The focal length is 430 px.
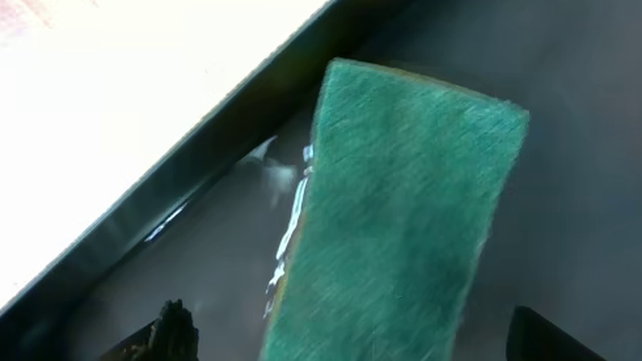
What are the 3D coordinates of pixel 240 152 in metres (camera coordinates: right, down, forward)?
(-0.026, -0.009, 0.141)

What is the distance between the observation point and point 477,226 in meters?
0.11

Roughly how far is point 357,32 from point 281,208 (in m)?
0.06

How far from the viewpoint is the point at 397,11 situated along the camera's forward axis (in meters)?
0.13

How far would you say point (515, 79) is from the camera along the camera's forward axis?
0.427 feet

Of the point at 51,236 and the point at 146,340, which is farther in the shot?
the point at 51,236

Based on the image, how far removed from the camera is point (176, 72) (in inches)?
5.56

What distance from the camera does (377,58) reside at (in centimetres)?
13.4

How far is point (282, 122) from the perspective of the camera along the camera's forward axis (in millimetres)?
138

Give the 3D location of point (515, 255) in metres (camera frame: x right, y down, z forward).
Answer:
(0.066, 0.025, 0.139)

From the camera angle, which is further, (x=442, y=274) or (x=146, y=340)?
(x=442, y=274)

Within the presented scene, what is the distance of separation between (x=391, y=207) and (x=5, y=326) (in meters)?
0.12

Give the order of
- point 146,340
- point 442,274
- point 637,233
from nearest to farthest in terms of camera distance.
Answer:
point 146,340, point 442,274, point 637,233

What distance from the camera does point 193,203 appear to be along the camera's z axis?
147 millimetres

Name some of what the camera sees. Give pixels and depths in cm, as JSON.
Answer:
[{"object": "black tray", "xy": [641, 101], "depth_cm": 12.7}]

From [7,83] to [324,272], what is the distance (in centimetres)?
12.3

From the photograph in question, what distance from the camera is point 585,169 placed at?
132 mm

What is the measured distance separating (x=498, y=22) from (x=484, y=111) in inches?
1.68
